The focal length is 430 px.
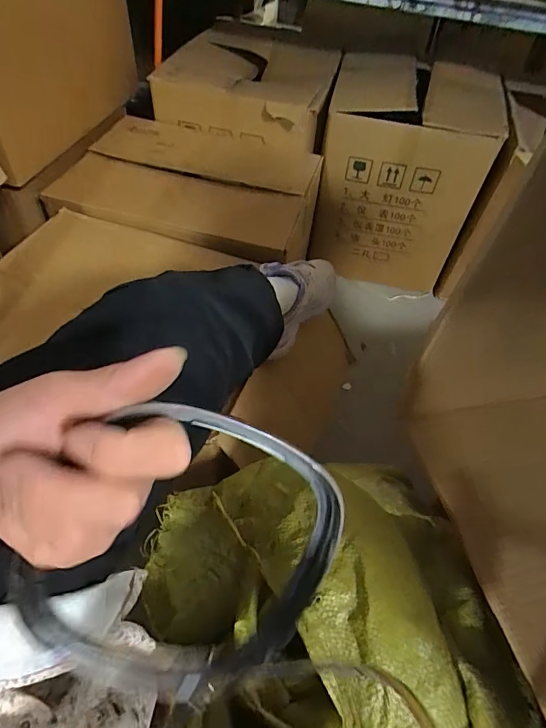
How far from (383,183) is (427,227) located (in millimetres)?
191

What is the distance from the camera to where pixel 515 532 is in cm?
45.0

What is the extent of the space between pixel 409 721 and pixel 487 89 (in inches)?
60.25

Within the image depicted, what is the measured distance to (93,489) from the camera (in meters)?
0.169

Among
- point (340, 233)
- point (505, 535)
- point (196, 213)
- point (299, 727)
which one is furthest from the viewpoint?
point (340, 233)

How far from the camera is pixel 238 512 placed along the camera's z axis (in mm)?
535

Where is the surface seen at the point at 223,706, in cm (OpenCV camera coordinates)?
(-4.6, 31.9, 40.0)

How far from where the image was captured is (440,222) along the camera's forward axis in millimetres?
1263

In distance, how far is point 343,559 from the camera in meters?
0.402

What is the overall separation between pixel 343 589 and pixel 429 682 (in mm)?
92

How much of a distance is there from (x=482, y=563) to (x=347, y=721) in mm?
196

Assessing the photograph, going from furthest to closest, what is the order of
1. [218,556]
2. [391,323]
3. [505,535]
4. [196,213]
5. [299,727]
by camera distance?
[391,323], [196,213], [218,556], [505,535], [299,727]

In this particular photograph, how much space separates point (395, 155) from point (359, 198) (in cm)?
14.8

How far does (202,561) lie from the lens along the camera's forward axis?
2.058 ft

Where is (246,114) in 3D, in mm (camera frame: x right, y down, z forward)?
(-74, -699, 1203)

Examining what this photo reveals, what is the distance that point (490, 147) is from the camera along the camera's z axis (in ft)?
3.549

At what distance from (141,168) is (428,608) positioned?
1.132 metres

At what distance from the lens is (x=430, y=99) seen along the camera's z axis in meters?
1.282

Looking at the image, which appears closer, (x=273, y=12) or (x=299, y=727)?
(x=299, y=727)

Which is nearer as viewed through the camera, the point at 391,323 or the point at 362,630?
the point at 362,630

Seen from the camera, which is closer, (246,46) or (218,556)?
(218,556)

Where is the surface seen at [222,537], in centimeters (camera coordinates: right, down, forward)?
(-7.4, 25.6, 63.5)

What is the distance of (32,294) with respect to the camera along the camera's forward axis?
2.754 ft
